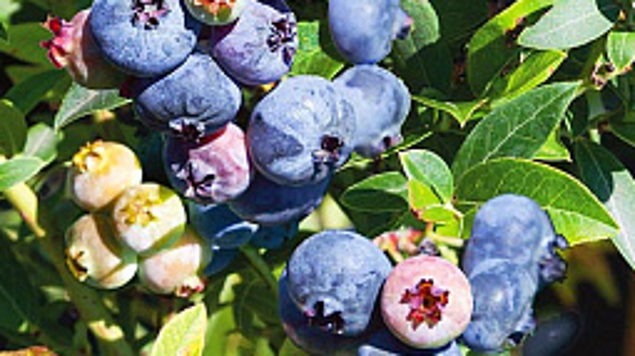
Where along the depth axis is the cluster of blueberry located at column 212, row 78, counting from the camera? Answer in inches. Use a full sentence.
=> The cluster of blueberry located at column 212, row 78 lies at roughly 12.1 inches from the camera.
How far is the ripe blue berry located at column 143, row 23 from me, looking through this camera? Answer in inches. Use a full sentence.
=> The photo places the ripe blue berry located at column 143, row 23 at a depth of 11.8 inches.
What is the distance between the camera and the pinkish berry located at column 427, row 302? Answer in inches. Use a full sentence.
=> Relative to the camera, the pinkish berry located at column 427, row 302 sits at a depth of 12.1 inches.
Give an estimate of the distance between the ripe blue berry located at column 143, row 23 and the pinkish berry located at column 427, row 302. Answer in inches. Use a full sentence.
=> The real-world distance between the ripe blue berry located at column 143, row 23 and the pinkish berry located at column 427, row 302 is approximately 2.2 inches.
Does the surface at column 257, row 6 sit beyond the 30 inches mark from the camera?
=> Nope.
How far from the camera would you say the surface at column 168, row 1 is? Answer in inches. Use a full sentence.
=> The camera depth at the surface at column 168, row 1 is 11.9 inches.
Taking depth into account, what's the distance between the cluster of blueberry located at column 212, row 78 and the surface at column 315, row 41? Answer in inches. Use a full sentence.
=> The distance separating the cluster of blueberry located at column 212, row 78 and the surface at column 315, row 41 is roughly 1.0 inches.
